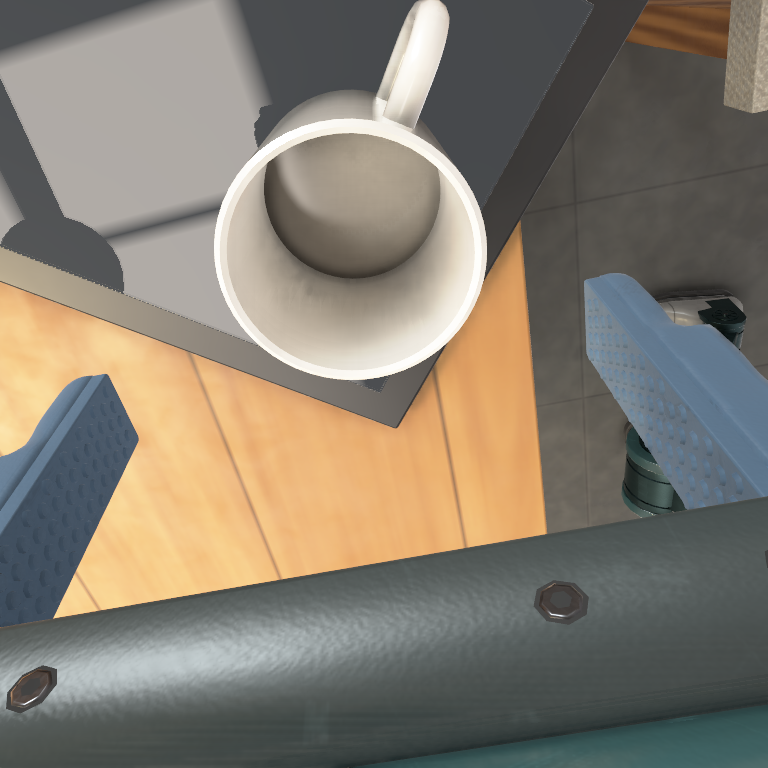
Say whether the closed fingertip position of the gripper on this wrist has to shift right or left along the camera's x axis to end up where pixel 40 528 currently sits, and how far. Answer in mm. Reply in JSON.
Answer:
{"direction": "left", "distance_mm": 53}

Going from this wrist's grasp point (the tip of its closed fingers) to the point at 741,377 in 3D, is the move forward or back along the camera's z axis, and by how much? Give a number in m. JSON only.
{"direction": "back", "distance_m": 0.051}

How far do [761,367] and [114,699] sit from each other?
143.3 centimetres

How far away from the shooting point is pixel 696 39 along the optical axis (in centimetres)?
66.7

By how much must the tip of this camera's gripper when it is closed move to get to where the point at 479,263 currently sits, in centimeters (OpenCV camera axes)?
(4.0, -3.5, 6.2)

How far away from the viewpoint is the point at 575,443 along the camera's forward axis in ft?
4.418

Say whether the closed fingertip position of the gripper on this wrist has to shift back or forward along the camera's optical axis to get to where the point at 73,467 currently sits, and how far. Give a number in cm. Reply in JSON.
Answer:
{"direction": "back", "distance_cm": 2.3}

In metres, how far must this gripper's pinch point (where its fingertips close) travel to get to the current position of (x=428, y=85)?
0.100

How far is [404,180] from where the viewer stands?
283 mm

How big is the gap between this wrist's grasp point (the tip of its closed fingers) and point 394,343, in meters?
0.095

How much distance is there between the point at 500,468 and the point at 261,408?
0.151m

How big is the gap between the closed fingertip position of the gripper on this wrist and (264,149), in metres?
0.082

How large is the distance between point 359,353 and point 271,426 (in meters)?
0.148

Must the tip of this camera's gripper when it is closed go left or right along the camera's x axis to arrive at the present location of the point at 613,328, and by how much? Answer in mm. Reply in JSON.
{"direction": "right", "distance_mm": 54}

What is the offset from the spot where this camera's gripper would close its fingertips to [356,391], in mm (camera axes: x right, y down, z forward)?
(-7, 9, 197)

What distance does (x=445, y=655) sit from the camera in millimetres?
56

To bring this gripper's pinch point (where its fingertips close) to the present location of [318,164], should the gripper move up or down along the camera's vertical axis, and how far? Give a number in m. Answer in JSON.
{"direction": "up", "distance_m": 0.090}

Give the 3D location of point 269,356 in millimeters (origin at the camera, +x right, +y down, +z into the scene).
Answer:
(-60, -14, 336)

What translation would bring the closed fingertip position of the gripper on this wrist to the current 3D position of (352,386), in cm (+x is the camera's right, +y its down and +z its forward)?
(-0.9, 0.6, 19.5)

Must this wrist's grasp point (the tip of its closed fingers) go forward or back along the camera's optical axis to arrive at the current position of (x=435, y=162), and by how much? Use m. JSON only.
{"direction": "forward", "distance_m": 0.045}
